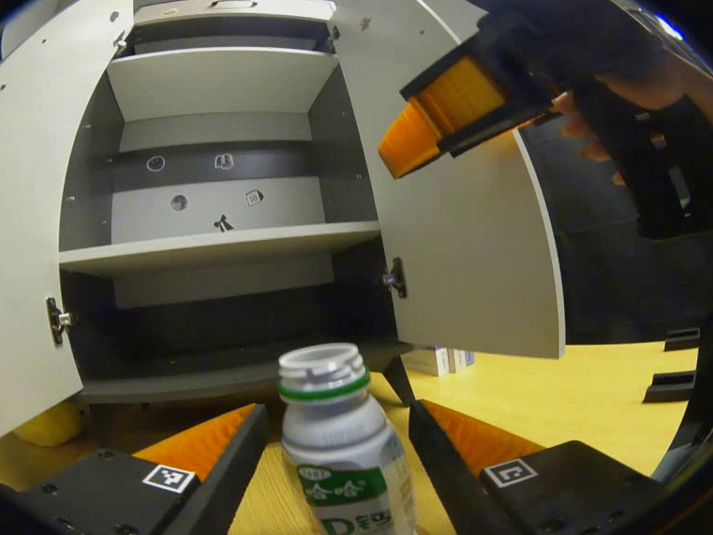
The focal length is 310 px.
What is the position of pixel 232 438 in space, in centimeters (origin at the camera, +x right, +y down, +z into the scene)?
(-5.2, 8.6, 10.3)

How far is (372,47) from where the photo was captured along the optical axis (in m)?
0.362

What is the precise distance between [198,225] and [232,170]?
170 mm

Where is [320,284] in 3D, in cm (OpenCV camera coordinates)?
(-7.8, 4.2, 65.2)

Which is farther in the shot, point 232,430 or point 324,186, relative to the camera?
point 324,186

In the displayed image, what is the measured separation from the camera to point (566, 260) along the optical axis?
2.804ft

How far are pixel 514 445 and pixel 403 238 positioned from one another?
13.17 inches

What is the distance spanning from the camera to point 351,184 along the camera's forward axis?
21.01 inches

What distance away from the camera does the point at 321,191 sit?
0.684 metres

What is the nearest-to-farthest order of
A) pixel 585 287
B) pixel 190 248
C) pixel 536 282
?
pixel 536 282
pixel 190 248
pixel 585 287

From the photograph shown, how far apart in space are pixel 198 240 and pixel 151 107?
52.9 centimetres

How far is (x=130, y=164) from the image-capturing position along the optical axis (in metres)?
0.517

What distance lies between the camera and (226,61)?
0.436 meters

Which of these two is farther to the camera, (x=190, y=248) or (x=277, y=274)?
(x=277, y=274)

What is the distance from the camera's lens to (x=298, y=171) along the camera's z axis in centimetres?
69.5

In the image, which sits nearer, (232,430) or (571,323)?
(232,430)

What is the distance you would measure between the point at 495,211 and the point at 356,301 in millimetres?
361

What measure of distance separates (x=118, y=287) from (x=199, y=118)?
504 mm

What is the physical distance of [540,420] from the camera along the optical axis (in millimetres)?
305

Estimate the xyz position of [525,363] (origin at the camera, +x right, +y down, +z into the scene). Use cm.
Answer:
(34.6, 21.9, 51.4)

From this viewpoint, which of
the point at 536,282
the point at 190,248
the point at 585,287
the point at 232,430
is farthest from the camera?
the point at 585,287

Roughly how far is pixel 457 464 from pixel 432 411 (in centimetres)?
4.6

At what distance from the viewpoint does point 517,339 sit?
0.248m
